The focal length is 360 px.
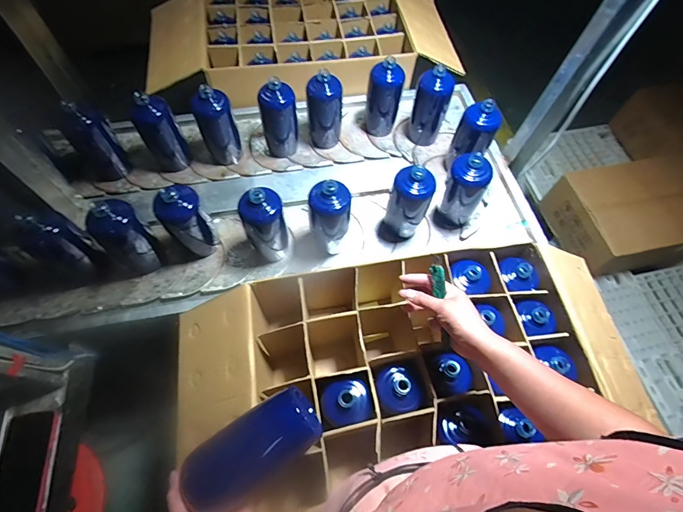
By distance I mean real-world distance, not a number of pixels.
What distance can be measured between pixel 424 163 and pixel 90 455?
1063 millimetres

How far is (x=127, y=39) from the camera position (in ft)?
6.111

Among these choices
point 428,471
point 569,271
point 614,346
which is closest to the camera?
point 428,471

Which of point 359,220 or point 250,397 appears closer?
point 250,397

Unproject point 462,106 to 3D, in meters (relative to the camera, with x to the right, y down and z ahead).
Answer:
(0.338, -0.419, 1.018)

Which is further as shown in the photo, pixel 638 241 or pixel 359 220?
pixel 638 241

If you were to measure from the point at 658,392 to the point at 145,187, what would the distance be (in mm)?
1648

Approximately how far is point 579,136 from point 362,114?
4.527ft

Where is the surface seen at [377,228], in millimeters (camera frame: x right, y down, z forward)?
(82, -63, 819)

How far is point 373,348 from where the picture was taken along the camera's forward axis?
78.0cm

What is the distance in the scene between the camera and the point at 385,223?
2.658 ft

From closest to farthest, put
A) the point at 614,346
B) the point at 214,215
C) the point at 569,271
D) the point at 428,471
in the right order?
the point at 428,471, the point at 614,346, the point at 569,271, the point at 214,215

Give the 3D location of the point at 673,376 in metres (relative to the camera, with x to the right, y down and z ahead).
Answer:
(1.114, 0.403, 1.220)

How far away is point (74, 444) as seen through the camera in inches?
25.87

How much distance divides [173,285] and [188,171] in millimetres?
291

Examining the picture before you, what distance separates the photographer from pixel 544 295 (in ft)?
2.159

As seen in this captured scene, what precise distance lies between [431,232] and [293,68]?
1.750 ft

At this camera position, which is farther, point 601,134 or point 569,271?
point 601,134

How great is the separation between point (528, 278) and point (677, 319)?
43.08 inches

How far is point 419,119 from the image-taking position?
913 mm

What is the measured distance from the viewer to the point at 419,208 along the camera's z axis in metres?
0.782

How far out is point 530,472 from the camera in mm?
264

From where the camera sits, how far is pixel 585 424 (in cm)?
39.7
